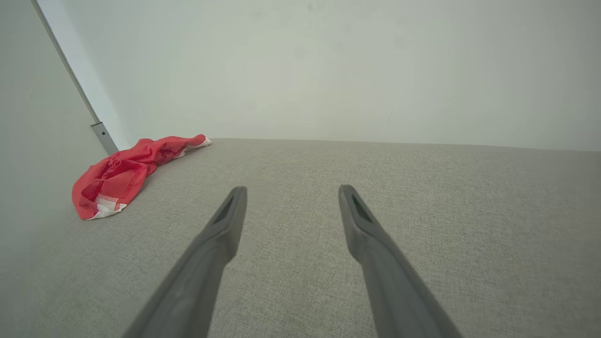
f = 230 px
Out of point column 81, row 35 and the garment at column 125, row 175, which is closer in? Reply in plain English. When point column 81, row 35 and the garment at column 125, row 175 are compared by distance to the camera, the closer is the garment at column 125, row 175.
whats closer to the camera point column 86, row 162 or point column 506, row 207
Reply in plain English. Between point column 86, row 162 and point column 506, row 207, the one more in the foreground is point column 506, row 207.
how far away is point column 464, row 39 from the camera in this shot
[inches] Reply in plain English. Point column 464, row 39 sits 16.4 in from the camera.
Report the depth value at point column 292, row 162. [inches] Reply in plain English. Point column 292, row 162 appears at a camera distance of 14.5 in.
